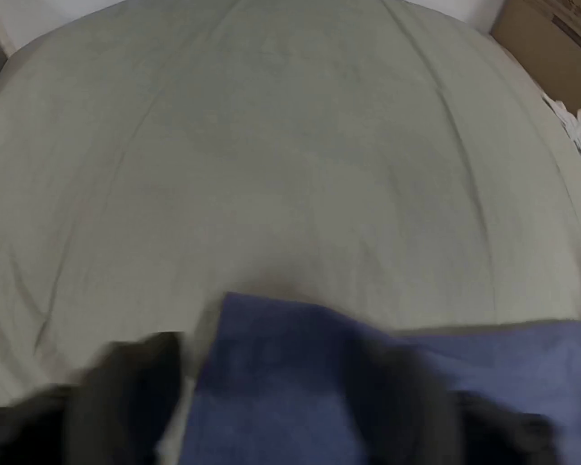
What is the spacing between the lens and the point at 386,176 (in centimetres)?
16.6

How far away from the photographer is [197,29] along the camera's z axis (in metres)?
0.245

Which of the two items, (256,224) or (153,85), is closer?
(256,224)

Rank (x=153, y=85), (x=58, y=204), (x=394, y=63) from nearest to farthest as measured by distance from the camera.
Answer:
(x=58, y=204)
(x=153, y=85)
(x=394, y=63)

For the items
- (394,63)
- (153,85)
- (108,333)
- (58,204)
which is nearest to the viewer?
(108,333)

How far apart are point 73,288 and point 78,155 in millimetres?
111

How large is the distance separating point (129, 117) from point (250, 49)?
5.71 inches

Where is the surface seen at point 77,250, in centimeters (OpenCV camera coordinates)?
(-13.0, 1.2, 12.2)

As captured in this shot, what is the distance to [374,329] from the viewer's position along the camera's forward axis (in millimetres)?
124

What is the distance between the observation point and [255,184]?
0.500ft

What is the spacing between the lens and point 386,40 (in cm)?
27.2

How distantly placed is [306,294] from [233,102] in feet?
0.505

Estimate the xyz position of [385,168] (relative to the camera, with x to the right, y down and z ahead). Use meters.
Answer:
(0.066, -0.044, 0.168)

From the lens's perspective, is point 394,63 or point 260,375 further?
point 394,63

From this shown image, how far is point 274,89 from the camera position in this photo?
19.4 centimetres

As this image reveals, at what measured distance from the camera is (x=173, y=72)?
0.199 metres

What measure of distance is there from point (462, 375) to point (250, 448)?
133 millimetres

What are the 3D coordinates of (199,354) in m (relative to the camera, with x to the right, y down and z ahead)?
(-0.044, 0.061, 0.113)

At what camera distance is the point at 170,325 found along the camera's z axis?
0.114m

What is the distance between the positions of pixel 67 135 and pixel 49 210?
8.1cm

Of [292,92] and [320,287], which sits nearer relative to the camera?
[320,287]

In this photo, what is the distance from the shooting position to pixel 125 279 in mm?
120

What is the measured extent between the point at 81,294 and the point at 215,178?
0.109 meters
